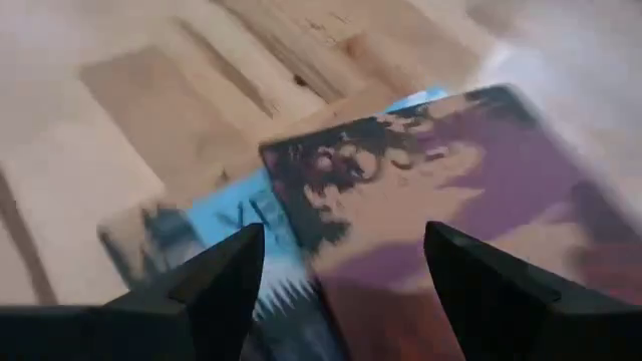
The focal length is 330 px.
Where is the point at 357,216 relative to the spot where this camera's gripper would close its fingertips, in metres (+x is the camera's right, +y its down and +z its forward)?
(0.003, -0.006, 0.008)

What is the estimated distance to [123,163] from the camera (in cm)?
14.0

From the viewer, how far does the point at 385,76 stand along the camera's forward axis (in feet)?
0.65

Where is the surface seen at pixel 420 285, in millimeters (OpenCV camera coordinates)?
(33, 35, 107)

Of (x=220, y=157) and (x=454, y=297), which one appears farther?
(x=220, y=157)

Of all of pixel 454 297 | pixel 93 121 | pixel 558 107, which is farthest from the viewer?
pixel 558 107

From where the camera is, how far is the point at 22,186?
0.419 ft

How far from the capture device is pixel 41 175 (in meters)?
0.13

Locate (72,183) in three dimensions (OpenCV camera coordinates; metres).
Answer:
(-0.101, 0.001, 0.132)

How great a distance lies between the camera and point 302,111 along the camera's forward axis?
0.565ft

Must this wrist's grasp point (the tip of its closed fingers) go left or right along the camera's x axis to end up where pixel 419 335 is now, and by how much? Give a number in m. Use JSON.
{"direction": "right", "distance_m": 0.020}

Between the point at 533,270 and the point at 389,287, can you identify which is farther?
the point at 389,287

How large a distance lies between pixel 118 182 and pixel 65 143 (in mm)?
32

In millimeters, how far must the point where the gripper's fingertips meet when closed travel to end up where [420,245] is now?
26

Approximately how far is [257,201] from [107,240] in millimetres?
58

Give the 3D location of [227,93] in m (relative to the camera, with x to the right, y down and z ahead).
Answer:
(-0.049, -0.045, 0.171)

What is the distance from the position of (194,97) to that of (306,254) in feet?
0.35

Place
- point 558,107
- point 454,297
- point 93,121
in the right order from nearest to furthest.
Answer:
point 454,297 → point 93,121 → point 558,107

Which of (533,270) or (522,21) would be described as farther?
(522,21)

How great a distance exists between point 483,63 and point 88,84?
0.782 ft

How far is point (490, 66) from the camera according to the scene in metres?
0.22

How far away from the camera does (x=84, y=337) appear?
34 millimetres

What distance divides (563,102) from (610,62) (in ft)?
0.28

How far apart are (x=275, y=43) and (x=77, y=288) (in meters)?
0.16

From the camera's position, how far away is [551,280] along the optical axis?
0.07 metres

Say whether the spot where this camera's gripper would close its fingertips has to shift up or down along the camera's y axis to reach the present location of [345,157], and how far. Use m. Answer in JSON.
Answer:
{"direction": "up", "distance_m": 0.027}

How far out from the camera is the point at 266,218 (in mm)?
116
